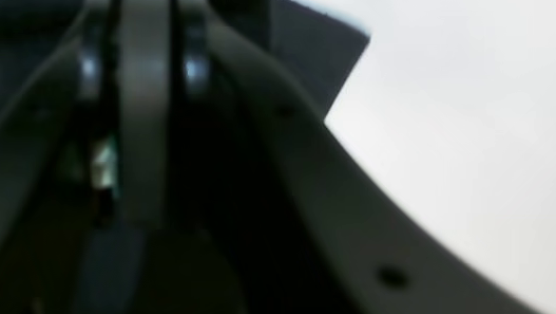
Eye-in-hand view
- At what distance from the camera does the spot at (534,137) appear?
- Roughly 19.4cm
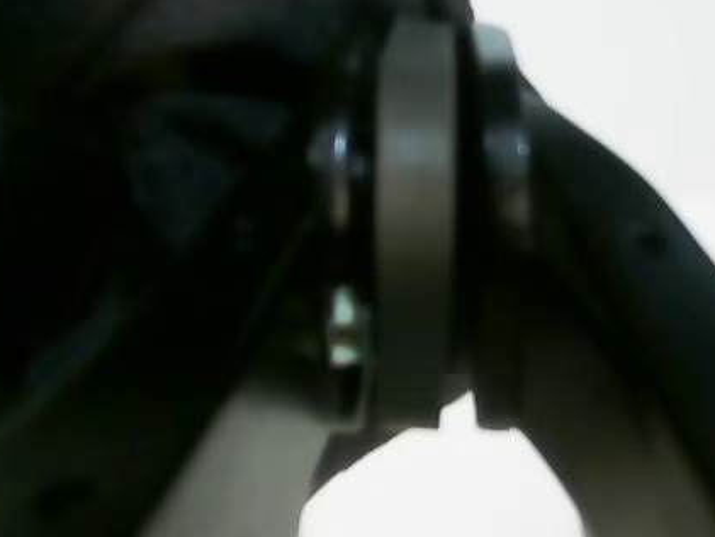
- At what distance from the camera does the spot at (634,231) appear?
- Roughly 8.1cm
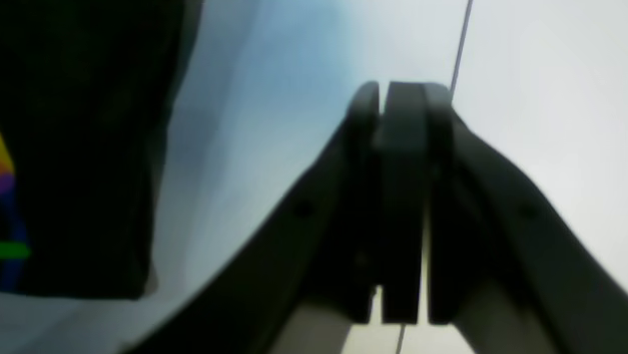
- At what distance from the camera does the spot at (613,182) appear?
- Roughly 19.3cm
